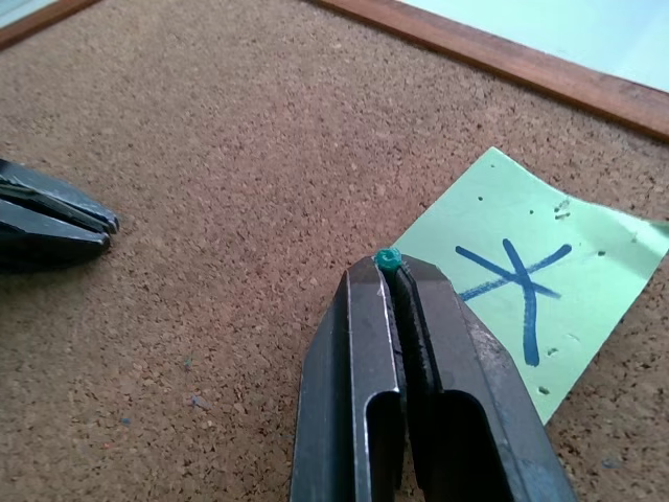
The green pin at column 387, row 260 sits 4 in from the camera.
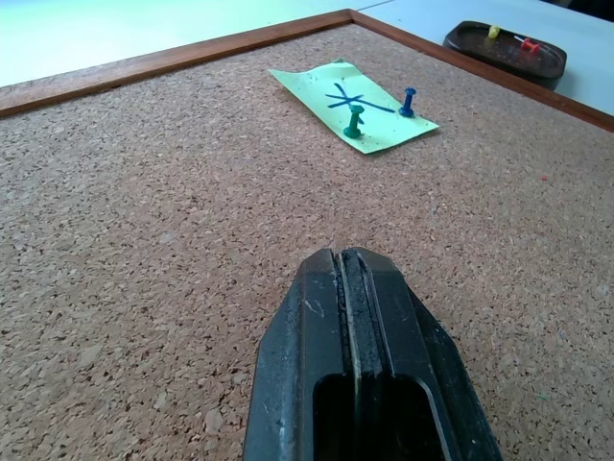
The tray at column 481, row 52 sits 11 in from the camera.
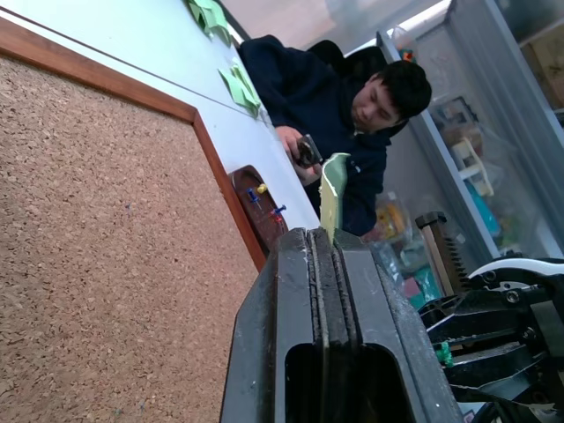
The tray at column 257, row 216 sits 13 in from the camera.
